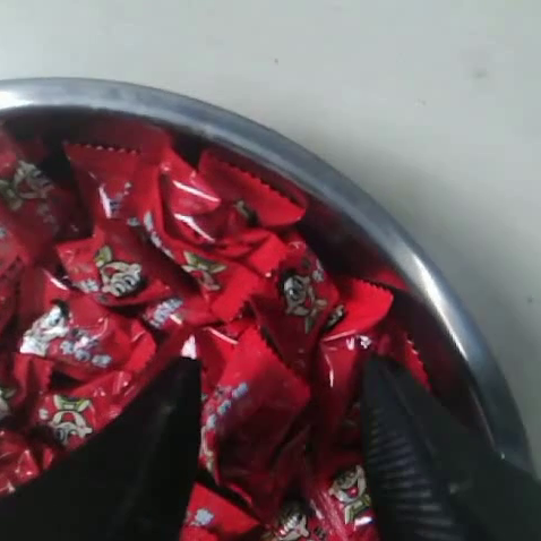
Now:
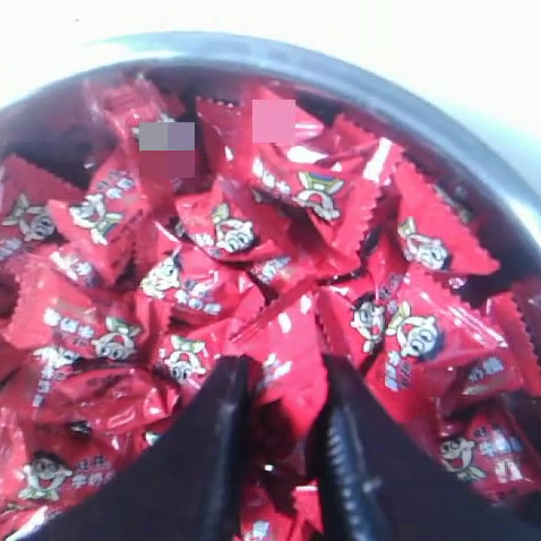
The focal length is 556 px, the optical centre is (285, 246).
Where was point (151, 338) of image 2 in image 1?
[28, 399]
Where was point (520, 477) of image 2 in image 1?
hidden
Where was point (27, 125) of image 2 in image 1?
out of view
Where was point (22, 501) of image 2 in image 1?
out of view
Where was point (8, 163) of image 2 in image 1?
out of view
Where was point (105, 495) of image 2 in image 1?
on the gripper
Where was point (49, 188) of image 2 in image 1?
out of view
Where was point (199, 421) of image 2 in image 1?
on the gripper
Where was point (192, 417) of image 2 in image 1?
on the gripper
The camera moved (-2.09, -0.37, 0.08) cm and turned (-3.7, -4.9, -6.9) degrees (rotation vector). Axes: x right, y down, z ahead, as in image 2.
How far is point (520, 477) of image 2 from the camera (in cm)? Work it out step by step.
Same point in image 1: hidden, so can't triangulate
Depth by eye ≈ 14.9 cm
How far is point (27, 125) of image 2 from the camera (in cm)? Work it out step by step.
Same point in image 1: out of view, so can't triangulate
Depth by eye ≈ 15.5 cm
